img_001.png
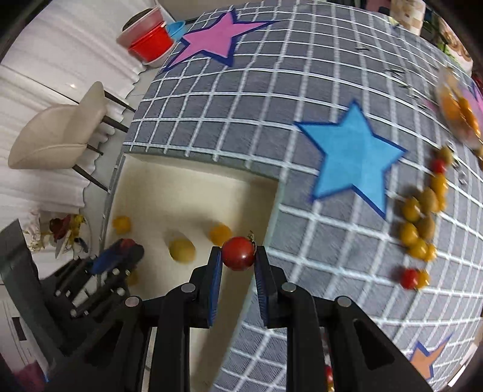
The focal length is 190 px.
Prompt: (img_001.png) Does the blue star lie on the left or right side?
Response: right

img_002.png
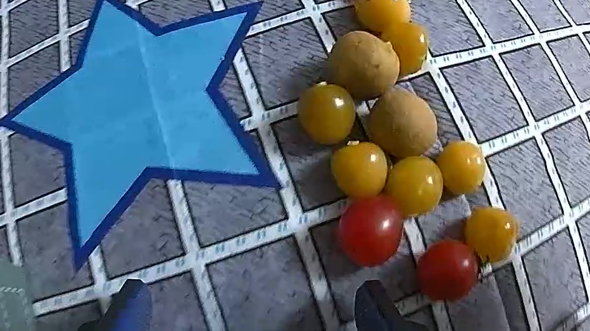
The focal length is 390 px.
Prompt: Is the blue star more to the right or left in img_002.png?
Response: left

